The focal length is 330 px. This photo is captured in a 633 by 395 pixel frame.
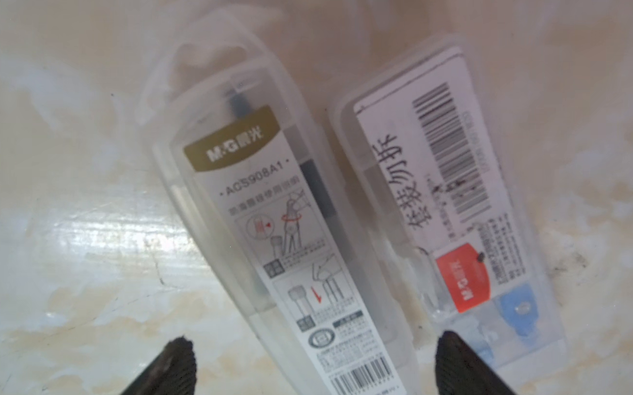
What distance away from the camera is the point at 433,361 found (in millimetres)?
146

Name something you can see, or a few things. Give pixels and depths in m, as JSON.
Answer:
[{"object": "gold-labelled case", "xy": [284, 242], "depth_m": 0.098}]

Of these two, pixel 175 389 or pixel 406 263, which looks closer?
pixel 175 389

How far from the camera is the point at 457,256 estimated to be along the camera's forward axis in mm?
108

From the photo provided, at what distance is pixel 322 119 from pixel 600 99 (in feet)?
0.31

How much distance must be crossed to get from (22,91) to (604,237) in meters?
0.21

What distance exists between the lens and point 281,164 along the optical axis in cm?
8.8

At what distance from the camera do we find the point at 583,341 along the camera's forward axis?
0.15m

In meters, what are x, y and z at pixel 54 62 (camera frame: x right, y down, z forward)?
(-0.074, -0.036, 0.090)

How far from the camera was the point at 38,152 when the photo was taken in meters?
0.10

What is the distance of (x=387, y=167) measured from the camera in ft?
0.32

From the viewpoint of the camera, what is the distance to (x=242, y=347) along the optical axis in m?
0.13

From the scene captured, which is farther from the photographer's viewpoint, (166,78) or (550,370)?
(550,370)

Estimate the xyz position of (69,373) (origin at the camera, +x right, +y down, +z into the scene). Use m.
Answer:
(-0.096, 0.063, 0.132)

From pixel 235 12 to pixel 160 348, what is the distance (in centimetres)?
11.8

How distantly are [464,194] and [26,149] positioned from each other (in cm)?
13.4

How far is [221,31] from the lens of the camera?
9.1cm

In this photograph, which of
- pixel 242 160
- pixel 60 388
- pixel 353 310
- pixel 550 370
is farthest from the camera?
pixel 550 370
